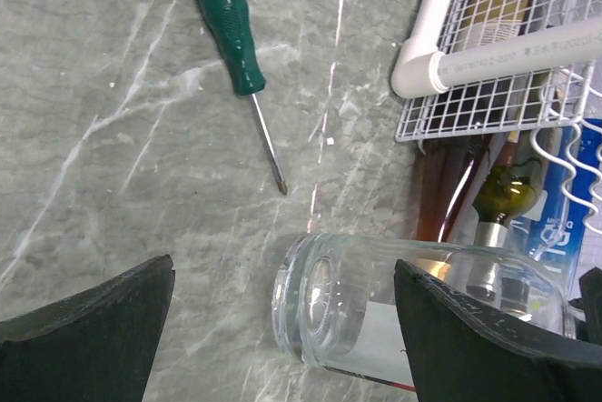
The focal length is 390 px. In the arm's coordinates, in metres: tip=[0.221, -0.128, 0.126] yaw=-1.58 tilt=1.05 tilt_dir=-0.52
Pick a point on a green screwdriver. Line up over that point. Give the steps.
Green screwdriver: at (233, 20)
Spot straight below the gripper: (165, 243)
Offset right in the picture ≈ 0.030 m
Offset up in the picture ≈ 0.134 m
Picture right, in the arm's axes = (cos(yaw), sin(yaw)) = (cos(-1.58), sin(-1.58)) = (-0.009, -1.000)
Picture up, in the arm's axes = (-sin(yaw), cos(yaw)) = (1.000, -0.009)
Move = offset right · picture right + offset up · picture up = 0.030 · (-0.009, -1.000) + 0.134 · (1.000, -0.009) = (0.134, -0.031) m
Target = tip + move = (0.221, -0.128) + (0.134, -0.031) = (0.355, -0.159) m
Length of the move = √(0.134² + (-0.031)²) = 0.138 m
Already lined up (within 0.02 m)? 0.138 ≥ 0.02, so no
